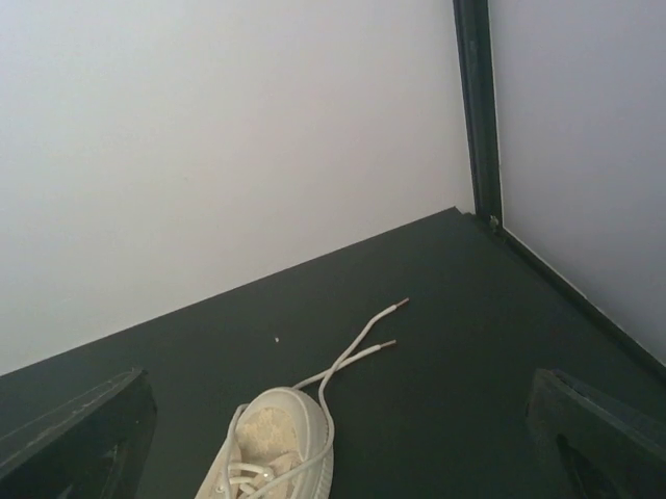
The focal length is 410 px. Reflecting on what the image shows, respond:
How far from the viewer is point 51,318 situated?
598mm

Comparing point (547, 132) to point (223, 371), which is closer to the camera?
point (547, 132)

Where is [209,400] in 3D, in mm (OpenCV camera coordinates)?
(-137, 173, 467)

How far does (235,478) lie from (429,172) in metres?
0.45

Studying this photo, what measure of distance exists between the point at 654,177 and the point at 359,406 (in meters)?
0.32

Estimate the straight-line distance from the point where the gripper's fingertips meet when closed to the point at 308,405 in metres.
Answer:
0.29

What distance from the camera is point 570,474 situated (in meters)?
0.08

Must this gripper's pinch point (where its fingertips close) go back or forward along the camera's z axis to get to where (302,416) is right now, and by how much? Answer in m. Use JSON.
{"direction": "forward", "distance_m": 0.255}

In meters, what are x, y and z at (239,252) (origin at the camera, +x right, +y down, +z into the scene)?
(-0.130, 0.002, 0.598)

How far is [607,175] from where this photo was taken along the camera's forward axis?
1.202ft

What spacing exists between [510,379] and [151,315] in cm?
50.9

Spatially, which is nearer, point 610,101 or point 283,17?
point 610,101

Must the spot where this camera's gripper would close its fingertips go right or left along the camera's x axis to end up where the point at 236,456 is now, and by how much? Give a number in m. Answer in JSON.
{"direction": "left", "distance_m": 0.080}

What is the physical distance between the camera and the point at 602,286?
0.43 metres

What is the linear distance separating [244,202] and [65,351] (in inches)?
14.89

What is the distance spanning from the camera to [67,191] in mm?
508

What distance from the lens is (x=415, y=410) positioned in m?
0.38

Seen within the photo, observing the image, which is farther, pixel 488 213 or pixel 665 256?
pixel 488 213

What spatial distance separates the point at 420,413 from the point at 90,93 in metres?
0.49

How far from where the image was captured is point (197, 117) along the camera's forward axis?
19.35 inches

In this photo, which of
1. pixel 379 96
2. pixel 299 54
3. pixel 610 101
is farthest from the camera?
pixel 379 96

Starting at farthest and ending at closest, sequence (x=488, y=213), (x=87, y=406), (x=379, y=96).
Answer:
(x=488, y=213) > (x=379, y=96) > (x=87, y=406)

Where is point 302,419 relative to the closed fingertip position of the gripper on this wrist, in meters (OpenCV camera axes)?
(-0.025, 0.111, 0.253)

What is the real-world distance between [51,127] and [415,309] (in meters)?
0.48

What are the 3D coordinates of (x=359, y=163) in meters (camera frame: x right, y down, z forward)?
(0.042, -0.120, 0.560)

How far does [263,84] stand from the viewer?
485 mm

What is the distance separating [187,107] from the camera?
0.48m
